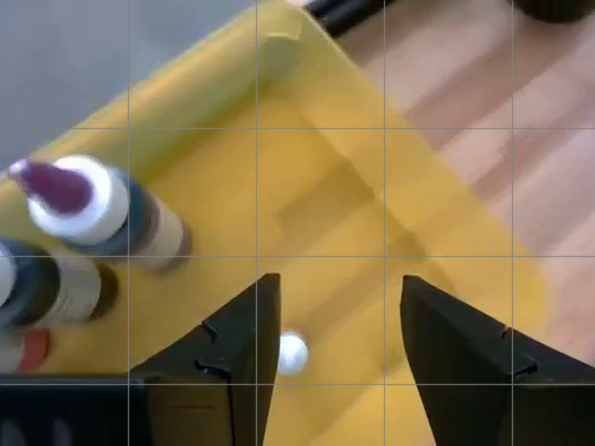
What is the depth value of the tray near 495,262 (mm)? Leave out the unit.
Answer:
228
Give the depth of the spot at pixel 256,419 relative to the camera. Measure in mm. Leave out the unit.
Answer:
81
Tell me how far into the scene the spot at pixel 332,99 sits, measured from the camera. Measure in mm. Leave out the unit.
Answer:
220
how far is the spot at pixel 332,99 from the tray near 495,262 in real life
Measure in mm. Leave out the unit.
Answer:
131
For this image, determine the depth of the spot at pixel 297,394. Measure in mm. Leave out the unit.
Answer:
212
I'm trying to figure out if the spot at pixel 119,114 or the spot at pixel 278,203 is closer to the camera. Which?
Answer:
spot at pixel 119,114
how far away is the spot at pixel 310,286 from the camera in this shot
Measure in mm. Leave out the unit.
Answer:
224
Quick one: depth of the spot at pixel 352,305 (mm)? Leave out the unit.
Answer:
222
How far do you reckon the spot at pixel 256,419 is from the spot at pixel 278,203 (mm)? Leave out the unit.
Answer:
161
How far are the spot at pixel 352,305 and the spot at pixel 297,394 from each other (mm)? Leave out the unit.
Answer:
56
